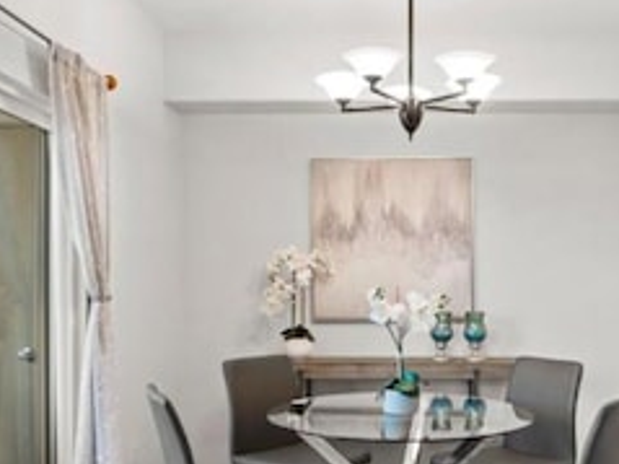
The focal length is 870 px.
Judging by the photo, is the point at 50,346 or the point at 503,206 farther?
the point at 503,206

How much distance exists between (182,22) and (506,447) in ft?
9.36

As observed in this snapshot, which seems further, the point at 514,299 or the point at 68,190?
the point at 514,299

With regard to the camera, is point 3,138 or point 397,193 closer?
point 3,138

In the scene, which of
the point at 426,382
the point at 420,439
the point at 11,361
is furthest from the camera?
the point at 426,382

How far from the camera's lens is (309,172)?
17.5 ft

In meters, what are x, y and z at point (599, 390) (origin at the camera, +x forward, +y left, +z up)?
(5.05, -1.76, -0.96)

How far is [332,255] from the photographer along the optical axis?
5236mm

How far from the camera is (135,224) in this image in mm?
4522

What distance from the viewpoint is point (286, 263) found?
5.18 meters

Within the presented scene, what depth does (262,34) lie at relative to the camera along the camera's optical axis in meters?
5.06

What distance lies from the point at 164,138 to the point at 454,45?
5.71 feet

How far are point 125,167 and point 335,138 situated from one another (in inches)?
56.6

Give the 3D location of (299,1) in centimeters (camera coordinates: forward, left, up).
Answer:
(452, 4, 116)

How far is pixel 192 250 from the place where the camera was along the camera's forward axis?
17.6 ft

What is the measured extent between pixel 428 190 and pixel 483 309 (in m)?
0.79

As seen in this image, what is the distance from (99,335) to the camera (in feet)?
12.4

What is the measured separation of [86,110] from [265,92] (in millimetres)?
1497

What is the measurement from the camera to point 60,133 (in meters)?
3.58

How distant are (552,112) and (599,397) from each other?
1744 millimetres

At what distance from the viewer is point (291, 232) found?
531cm

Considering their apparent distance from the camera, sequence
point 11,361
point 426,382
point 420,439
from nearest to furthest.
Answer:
1. point 420,439
2. point 11,361
3. point 426,382

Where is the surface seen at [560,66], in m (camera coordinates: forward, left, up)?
(4.92, -1.44, 0.94)
